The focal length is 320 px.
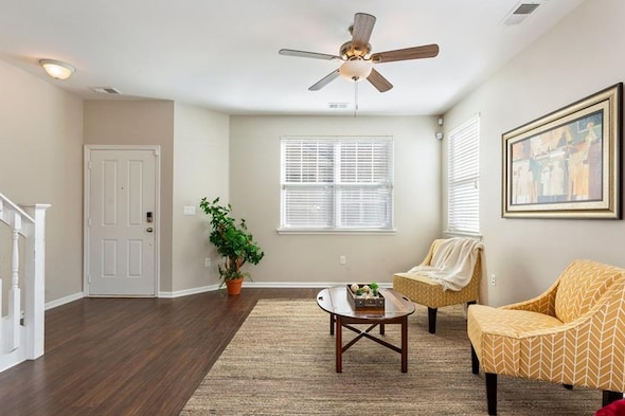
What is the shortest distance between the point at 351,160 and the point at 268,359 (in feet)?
11.0

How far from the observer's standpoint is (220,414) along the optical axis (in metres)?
1.87

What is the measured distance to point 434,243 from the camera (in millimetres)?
4176

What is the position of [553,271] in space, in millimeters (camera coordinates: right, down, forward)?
(1979, 522, 2647)

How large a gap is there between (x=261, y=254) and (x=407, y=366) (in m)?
2.75

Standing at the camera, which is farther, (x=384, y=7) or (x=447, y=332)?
(x=447, y=332)

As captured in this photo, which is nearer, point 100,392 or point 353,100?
point 100,392

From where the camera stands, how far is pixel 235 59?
10.5 feet

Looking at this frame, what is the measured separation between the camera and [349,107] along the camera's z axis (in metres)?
4.61

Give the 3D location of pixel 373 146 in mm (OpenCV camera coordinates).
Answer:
(968, -979, 5102)

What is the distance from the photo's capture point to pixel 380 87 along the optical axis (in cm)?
298

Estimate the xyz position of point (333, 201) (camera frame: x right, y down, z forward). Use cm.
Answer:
(33, -10, 509)

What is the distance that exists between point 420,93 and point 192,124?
3184 millimetres

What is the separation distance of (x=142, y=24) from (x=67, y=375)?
2752mm

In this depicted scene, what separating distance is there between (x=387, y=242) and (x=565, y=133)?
113 inches

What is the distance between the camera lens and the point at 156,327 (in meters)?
3.27

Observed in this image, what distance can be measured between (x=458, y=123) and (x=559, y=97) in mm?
1905

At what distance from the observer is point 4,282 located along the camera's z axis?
3292mm

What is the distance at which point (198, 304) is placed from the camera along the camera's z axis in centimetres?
410

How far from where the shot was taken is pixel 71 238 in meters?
4.23

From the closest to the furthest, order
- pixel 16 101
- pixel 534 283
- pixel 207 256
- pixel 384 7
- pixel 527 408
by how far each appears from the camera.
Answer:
pixel 527 408
pixel 384 7
pixel 534 283
pixel 16 101
pixel 207 256

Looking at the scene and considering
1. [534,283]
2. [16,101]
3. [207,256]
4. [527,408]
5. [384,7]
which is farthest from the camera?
[207,256]

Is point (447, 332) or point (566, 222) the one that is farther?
point (447, 332)
